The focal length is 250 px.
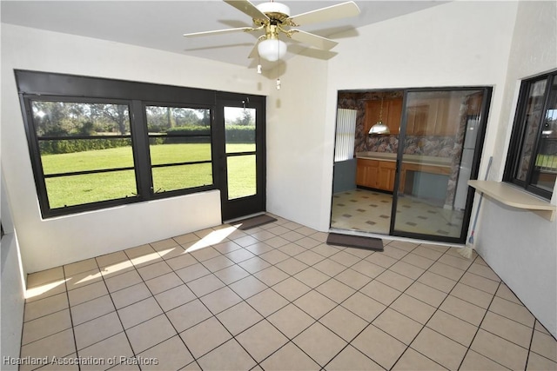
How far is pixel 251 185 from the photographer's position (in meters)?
4.91

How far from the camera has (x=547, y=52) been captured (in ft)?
7.67

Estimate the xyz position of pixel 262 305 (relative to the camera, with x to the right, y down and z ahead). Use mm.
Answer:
(-158, 1178, 2443)

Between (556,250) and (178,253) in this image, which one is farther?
(178,253)

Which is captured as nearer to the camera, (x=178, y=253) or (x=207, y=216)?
(x=178, y=253)

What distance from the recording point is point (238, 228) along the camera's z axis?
169 inches

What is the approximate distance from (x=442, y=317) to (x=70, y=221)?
4.20 metres

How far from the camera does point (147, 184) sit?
3.63 meters

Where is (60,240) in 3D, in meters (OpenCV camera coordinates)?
(-2.66, 0.67, 3.04)

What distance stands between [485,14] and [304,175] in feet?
9.83

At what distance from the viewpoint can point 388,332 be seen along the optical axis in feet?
6.97

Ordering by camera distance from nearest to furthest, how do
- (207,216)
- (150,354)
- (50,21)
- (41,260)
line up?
(150,354)
(50,21)
(41,260)
(207,216)

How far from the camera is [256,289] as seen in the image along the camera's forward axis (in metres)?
2.68

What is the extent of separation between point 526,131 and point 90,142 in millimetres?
5169

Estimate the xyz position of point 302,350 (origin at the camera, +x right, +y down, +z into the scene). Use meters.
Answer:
(0.19, 1.29, 1.95)

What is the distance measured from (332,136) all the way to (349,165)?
287 centimetres

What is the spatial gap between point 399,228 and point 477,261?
101 cm

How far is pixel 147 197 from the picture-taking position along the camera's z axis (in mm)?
3662

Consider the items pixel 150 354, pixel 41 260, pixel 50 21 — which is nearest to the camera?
pixel 150 354

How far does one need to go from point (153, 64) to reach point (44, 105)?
4.33 feet

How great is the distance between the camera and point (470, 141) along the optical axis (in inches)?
134

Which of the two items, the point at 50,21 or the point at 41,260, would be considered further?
the point at 41,260

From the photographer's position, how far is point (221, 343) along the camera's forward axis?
2.02 m
